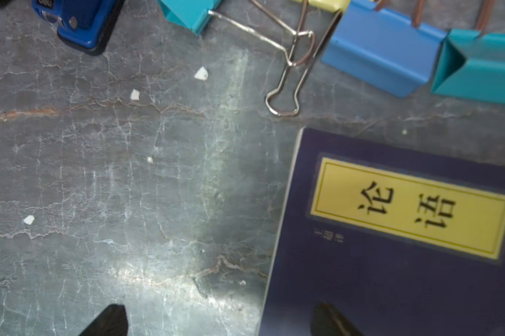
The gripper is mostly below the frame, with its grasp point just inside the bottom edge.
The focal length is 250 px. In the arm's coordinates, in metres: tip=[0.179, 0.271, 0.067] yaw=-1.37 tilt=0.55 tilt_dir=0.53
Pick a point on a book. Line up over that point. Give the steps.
Book: pixel (402, 304)
Going straight down, the gripper lands at: (235, 272)
Offset right in the picture ~ 0.089 m
Offset up in the picture ~ -0.008 m
Picture right, in the arm's axes = (cos(yaw), sin(yaw)) = (cos(-1.37), sin(-1.37)) = (0.199, -0.980)
Picture up, in the arm's axes = (-sin(yaw), cos(yaw)) = (0.980, 0.199)
Move = offset right * picture right + offset up * picture up = 0.089 * (0.199, -0.980) + (-0.008) * (0.980, 0.199) = (0.010, -0.089) m
Target = tip + move = (0.179, 0.271) + (0.010, -0.089) = (0.189, 0.182) m
Length of the move = sqrt(0.010**2 + (-0.089)**2) = 0.090 m
Already lined up (within 0.02 m)? 0.090 >= 0.02, so no
